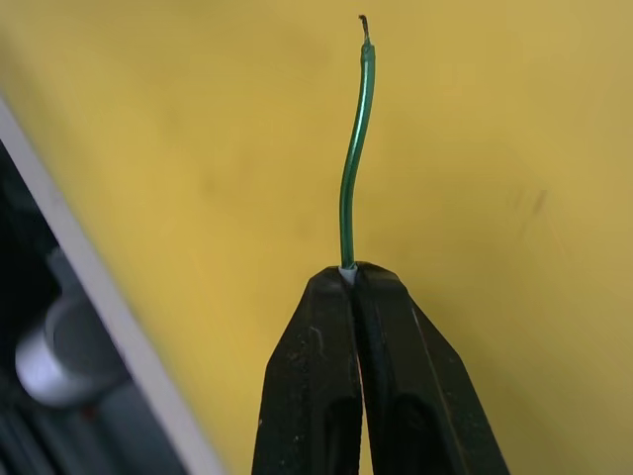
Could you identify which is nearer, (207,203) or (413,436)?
(413,436)

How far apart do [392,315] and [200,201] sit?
0.375ft

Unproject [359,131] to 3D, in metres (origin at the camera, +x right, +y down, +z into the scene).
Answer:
(0.010, -0.025, 0.094)

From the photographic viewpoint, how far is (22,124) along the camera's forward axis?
0.178 m

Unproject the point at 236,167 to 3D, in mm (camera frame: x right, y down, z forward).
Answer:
(-34, -28, 160)

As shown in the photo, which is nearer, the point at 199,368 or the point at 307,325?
the point at 307,325

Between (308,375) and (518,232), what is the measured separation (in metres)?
0.116

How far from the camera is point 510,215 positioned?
0.145 meters

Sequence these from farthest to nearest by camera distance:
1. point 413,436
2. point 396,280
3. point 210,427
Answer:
point 210,427 > point 396,280 > point 413,436

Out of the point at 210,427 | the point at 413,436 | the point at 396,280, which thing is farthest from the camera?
the point at 210,427

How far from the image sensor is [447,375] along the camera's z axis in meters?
0.063

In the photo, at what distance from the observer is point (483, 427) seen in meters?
0.057

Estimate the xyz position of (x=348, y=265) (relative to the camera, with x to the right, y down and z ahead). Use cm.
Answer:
(0.8, 0.8, 9.4)

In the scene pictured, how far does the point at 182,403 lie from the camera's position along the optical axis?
0.523ft

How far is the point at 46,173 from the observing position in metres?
0.176

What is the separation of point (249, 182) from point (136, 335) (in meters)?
0.082

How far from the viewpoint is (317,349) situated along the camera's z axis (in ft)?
0.213

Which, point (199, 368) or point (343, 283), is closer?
point (343, 283)

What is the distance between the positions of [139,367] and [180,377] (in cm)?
2.0

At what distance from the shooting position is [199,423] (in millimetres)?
158

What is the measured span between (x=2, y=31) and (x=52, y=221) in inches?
3.77

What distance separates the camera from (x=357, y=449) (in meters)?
0.061
